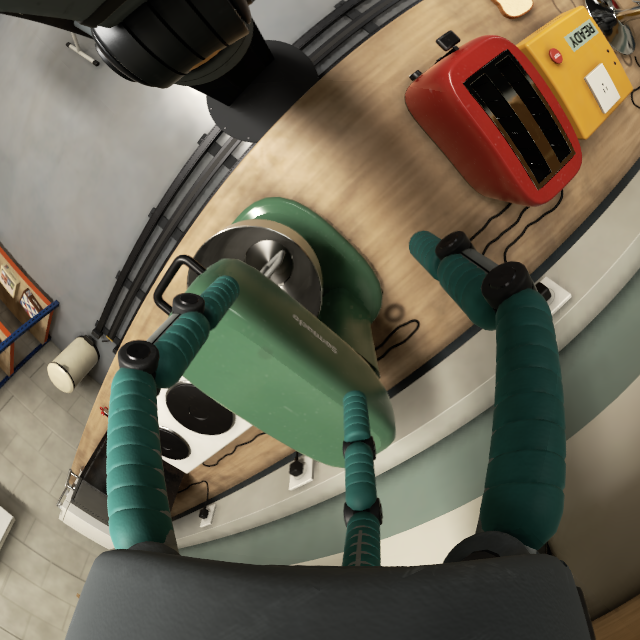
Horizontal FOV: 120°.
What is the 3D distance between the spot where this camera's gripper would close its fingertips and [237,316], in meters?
0.129

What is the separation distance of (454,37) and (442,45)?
0.083 ft

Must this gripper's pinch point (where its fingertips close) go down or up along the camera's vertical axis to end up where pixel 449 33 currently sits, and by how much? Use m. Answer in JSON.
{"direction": "up", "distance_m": 0.386}

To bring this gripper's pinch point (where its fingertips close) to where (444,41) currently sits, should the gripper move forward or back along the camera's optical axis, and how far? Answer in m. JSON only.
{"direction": "forward", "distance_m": 0.095}

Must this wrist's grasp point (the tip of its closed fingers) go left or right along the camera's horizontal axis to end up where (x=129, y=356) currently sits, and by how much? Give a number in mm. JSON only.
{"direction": "left", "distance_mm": 70}

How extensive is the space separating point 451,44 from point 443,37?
0.014 meters

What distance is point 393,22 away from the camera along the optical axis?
0.355 meters

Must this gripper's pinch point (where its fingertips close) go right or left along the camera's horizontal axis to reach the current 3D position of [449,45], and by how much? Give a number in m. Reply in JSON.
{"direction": "right", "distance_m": 0.165}

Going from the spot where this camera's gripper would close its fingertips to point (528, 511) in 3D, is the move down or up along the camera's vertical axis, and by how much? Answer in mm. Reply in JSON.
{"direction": "down", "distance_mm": 29}

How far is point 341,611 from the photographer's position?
0.017 metres

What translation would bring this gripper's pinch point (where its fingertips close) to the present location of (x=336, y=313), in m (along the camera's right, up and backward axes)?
(0.019, 0.012, -0.337)

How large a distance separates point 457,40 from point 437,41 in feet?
0.099

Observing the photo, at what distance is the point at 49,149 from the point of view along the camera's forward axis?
3.650 feet

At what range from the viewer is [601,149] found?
41.7 cm

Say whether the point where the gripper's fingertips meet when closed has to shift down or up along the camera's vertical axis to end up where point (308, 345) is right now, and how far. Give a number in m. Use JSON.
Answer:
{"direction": "down", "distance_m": 0.025}

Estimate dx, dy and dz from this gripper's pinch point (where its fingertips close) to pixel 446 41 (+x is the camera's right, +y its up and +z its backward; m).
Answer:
(0.161, 0.373, -0.094)

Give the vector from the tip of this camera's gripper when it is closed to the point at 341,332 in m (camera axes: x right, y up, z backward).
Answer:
(0.024, -0.018, -0.282)

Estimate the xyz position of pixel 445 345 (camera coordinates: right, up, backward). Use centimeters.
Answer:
(29.8, -6.1, -68.2)

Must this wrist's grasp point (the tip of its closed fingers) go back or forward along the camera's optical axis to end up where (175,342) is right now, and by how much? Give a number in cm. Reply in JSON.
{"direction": "back", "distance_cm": 6.5}

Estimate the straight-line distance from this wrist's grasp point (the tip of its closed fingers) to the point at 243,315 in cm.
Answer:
12.8
